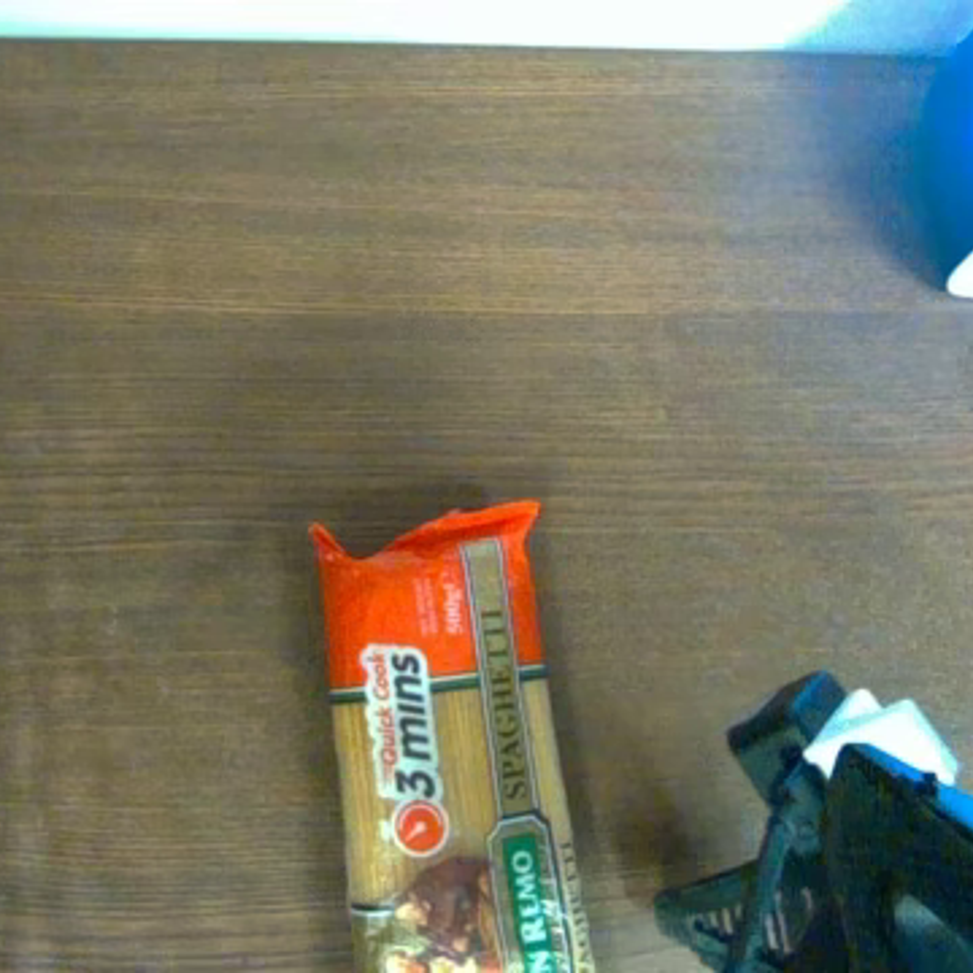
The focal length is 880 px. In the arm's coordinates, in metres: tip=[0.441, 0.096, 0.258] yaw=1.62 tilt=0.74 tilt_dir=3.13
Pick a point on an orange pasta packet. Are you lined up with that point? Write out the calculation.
Orange pasta packet: pixel (463, 879)
Where the gripper would land, going straight down: (356, 756)
Error right in the picture ≈ 0.040 m
Error up in the picture ≈ -0.042 m
Picture right, in the arm's axes = (cos(yaw), sin(yaw)) = (cos(1.62), sin(1.62)) = (-0.049, 0.999)
Picture up, in the arm's axes = (-sin(yaw), cos(yaw)) = (-0.999, -0.049)
Move = error right · picture right + error up · picture up = 0.040 · (-0.049, 0.999) + (-0.042) · (-0.999, -0.049) = (0.040, 0.042) m
Target = tip + move = (0.441, 0.096) + (0.040, 0.042) = (0.481, 0.138) m
Distance to move = √(0.040² + 0.042²) = 0.058 m
Lined up (within 0.02 m)? 0.058 ≥ 0.02, so no
